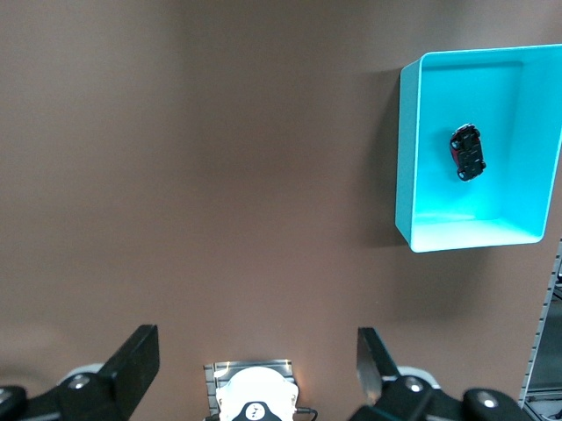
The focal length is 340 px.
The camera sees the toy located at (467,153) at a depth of 0.617 m.
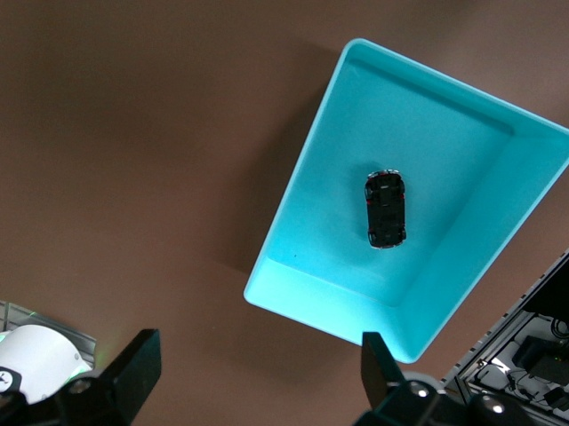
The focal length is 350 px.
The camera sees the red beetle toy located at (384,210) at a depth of 0.443 m.
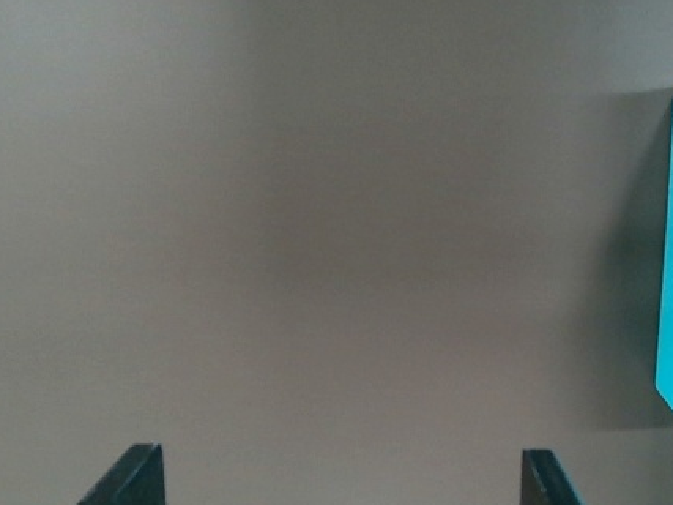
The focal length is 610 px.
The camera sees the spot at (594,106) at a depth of 0.536 m.
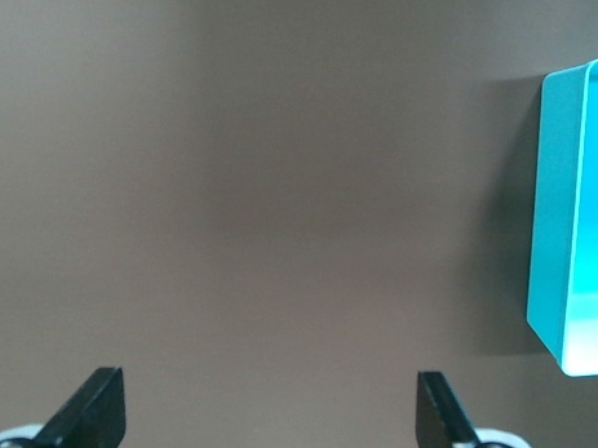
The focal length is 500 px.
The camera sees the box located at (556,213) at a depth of 0.524 m.
